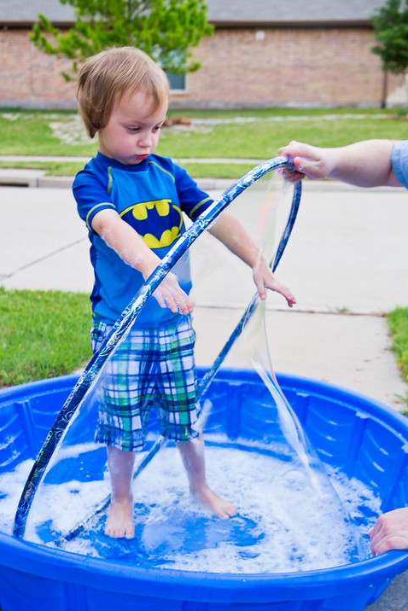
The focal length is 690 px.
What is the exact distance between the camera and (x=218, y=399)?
9.02 ft

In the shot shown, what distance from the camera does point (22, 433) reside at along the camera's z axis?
2472 millimetres

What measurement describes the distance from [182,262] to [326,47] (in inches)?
872

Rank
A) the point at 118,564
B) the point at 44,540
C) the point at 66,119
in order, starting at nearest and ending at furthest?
the point at 118,564 → the point at 44,540 → the point at 66,119

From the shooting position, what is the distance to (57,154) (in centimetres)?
1226

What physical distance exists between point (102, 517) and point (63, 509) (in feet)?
0.42

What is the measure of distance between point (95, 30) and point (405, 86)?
10.6m

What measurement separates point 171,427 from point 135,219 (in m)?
0.63

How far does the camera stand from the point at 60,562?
4.50 ft

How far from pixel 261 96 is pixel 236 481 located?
68.9ft

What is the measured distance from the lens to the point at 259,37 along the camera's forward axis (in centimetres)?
2191

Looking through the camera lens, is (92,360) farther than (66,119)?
No

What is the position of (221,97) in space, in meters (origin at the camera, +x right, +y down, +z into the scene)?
(0.56, -6.63, 22.00)

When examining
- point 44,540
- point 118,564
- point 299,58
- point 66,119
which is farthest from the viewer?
point 299,58

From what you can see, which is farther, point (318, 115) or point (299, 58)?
point (299, 58)

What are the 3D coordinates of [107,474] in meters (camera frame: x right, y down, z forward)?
(-0.30, 0.54, 2.18)

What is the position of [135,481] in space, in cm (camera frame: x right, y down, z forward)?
(-22, 57, 224)

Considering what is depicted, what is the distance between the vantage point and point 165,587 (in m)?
1.32

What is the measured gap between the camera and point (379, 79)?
2182 centimetres

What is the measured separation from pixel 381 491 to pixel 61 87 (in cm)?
2165

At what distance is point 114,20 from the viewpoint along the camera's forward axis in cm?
1599

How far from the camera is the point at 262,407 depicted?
254 cm

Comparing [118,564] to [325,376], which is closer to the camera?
[118,564]
